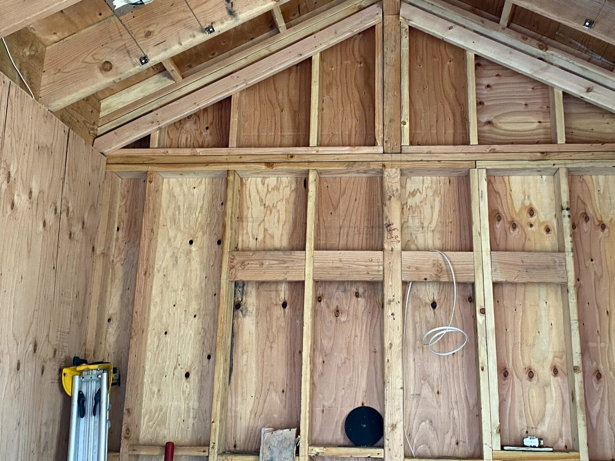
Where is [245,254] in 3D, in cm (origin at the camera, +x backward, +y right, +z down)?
(-391, -33, 13)

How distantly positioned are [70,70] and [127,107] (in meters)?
0.61

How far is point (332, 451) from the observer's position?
3.66 meters

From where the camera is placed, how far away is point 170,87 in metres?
4.03

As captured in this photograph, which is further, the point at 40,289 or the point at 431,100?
the point at 431,100

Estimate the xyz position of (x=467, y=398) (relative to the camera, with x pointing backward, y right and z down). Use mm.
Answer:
(-3731, 839, 875)

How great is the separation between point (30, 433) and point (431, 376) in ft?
6.41

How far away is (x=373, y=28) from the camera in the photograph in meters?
4.15

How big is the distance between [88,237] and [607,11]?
2.92 metres

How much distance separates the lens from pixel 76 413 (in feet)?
11.3

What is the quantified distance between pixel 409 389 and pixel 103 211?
196 centimetres

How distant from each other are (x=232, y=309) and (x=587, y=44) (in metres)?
2.43

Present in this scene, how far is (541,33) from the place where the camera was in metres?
3.85

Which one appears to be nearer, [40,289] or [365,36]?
[40,289]

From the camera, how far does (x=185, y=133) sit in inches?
164

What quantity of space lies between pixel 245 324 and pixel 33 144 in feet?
4.76

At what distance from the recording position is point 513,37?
386cm

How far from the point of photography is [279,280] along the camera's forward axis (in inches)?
153

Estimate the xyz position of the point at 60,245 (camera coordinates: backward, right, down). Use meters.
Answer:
(-3.56, -1.21, 0.07)

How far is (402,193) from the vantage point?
13.1 ft
